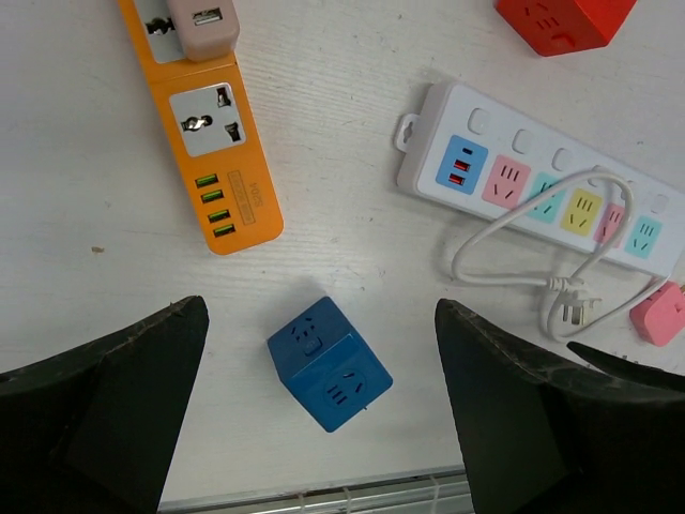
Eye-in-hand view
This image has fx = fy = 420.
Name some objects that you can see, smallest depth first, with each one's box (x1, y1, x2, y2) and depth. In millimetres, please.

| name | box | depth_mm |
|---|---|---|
| pink plug adapter | [167, 0, 240, 62] | 181 |
| orange power strip | [119, 0, 284, 255] | 231 |
| blue cube power socket | [268, 297, 393, 433] | 269 |
| white power strip | [395, 82, 685, 276] | 293 |
| pink plug adapter | [629, 282, 685, 347] | 439 |

